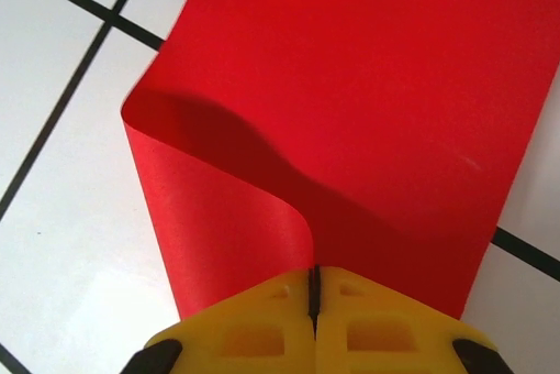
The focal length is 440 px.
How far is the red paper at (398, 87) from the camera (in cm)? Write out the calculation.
True size ≈ 9.7 cm
Edge pixels: (187, 5), (528, 138)
Apparent size = √((528 − 187)² + (138 − 5)²) = 366 px
Distance from the camera = focal length × true size / apparent size = 440 × 9.7 / 366 = 11.7 cm
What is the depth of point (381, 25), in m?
0.109
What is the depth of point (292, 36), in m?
0.114
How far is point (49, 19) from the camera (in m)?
0.138
